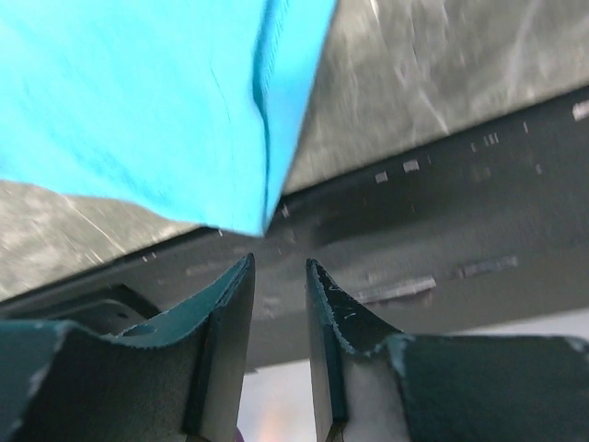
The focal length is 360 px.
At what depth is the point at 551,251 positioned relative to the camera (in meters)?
0.149

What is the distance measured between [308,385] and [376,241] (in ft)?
0.532

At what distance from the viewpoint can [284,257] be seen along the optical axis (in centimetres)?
16.7

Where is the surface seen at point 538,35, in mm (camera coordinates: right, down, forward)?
(67, -51, 97)

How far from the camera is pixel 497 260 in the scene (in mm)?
155

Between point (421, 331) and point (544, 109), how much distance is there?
128 mm

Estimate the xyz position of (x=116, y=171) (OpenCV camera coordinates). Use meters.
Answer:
(-0.068, -0.020, 0.138)

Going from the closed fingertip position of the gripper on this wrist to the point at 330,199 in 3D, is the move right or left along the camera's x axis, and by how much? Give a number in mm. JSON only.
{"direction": "right", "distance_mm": 21}

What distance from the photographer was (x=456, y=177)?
0.424 ft

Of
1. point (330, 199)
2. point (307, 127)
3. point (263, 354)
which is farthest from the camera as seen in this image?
point (263, 354)

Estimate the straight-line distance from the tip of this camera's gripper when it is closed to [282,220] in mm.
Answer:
19

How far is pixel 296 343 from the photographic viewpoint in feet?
0.725

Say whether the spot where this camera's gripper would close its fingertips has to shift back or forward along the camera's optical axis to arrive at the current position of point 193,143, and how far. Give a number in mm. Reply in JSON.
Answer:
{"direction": "back", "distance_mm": 22}

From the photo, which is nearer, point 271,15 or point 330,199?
point 271,15

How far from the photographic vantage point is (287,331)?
0.211 meters

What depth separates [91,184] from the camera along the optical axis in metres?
0.143

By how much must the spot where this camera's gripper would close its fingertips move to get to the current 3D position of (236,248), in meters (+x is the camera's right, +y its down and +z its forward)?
(-0.021, -0.006, 0.018)

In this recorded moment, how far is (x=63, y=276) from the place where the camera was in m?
0.199

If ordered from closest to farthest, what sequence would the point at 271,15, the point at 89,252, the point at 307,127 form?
1. the point at 271,15
2. the point at 307,127
3. the point at 89,252

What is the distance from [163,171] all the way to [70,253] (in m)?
0.087

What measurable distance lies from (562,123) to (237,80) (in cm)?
10.2

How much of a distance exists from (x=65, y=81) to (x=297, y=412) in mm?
294

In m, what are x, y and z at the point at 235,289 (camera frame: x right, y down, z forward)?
(-0.017, 0.019, 0.104)

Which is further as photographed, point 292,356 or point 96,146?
point 292,356

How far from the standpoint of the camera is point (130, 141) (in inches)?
5.14

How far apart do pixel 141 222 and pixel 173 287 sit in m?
0.048

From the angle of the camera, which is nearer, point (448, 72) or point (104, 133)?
point (448, 72)
